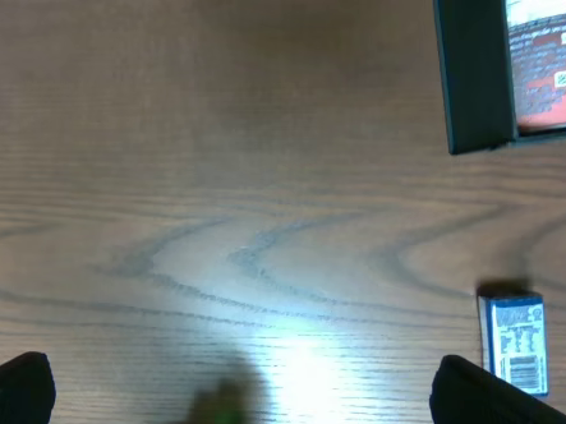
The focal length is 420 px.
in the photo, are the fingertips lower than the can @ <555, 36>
Yes.
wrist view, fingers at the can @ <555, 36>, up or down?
Up.
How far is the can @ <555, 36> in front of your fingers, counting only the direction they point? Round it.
Around 19 centimeters.
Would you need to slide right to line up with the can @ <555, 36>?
Yes.
